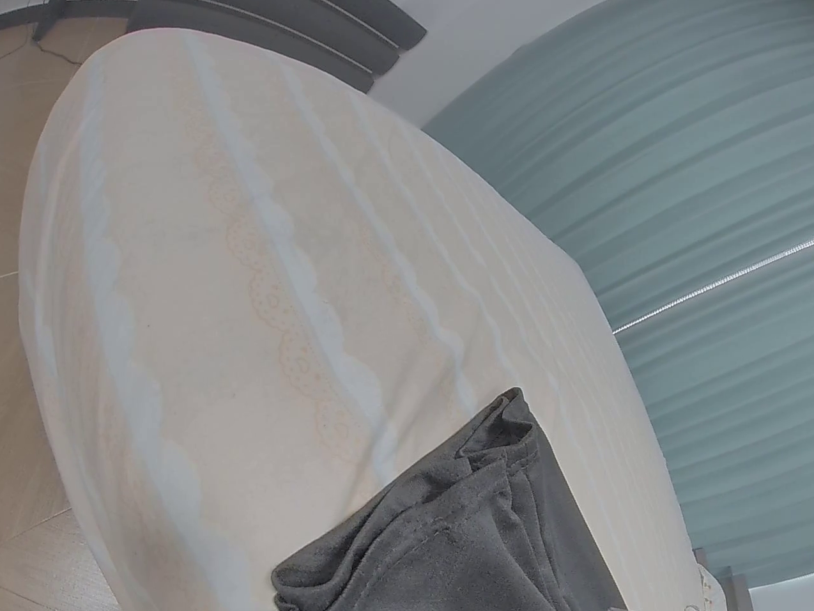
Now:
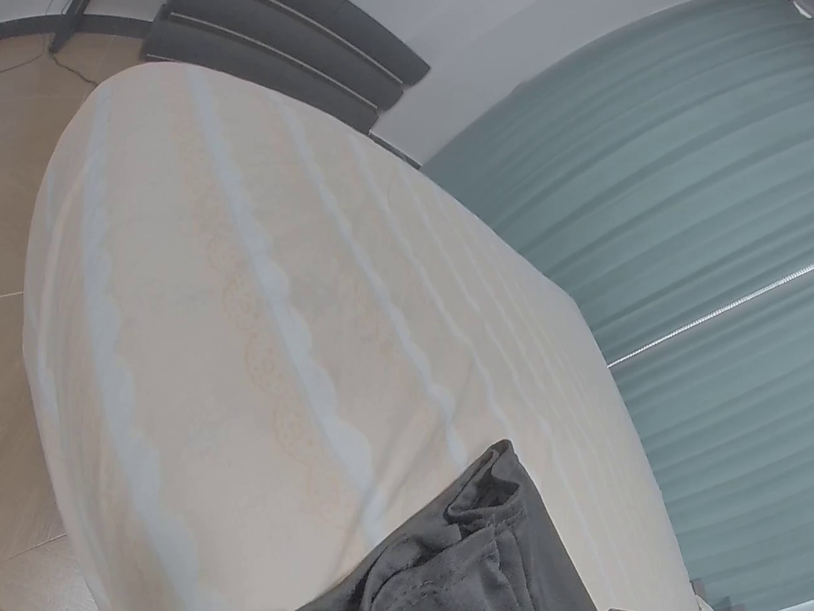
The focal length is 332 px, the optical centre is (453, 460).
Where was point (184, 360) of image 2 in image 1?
[187, 293]
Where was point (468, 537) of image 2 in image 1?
[479, 470]
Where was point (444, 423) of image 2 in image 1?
[452, 367]
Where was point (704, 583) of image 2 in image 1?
[706, 552]
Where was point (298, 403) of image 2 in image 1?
[304, 338]
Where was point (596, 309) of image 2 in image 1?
[600, 275]
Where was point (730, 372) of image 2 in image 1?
[735, 341]
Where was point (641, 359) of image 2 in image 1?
[645, 327]
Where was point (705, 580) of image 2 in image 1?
[707, 549]
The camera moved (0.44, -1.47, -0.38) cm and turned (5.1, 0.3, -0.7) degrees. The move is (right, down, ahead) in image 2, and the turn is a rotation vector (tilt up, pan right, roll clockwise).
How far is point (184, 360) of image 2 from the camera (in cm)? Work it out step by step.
In image 1: (187, 293)
Lens distortion: too large to triangulate
Estimated depth ~ 9.5 cm
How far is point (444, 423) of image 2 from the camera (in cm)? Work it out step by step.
In image 1: (452, 367)
Lens distortion: small
Corrected for the turn = (452, 367) rotated by (-5.1, -0.3, 0.7) degrees = (451, 398)
Shift in y = 398 - 423 = -25 px
Pixels from centre = 398 - 460 = -62 px
Depth = (focal length * move down - pixels from centre * move ahead) / shift = (332 * (-1.47) - (-62) * (-0.38)) / (-25) = (-488.04 - 23.56) / (-25) = -511.6 / (-25) = 20.5 cm
